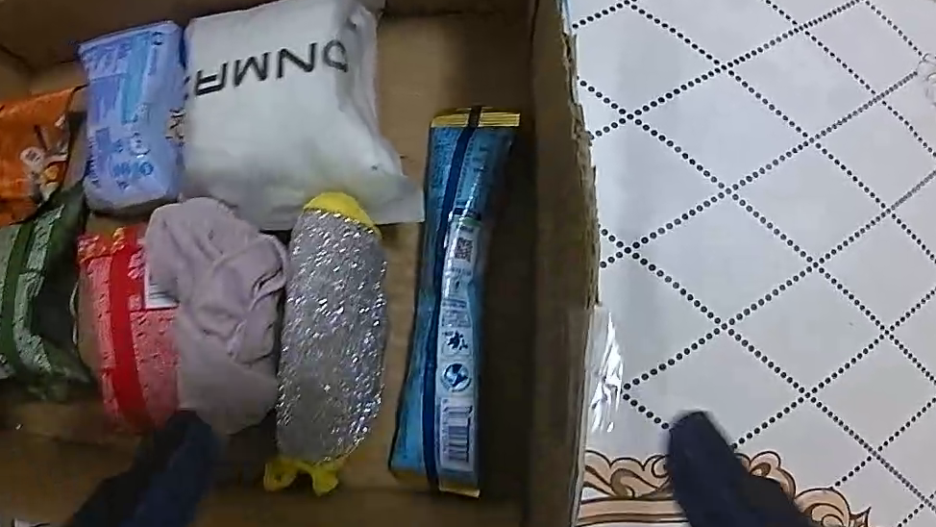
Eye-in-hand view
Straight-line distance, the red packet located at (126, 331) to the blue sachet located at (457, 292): 6 inches.
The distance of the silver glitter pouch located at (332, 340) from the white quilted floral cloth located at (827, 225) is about 10 inches.
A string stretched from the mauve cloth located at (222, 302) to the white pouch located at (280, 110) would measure 3 inches.
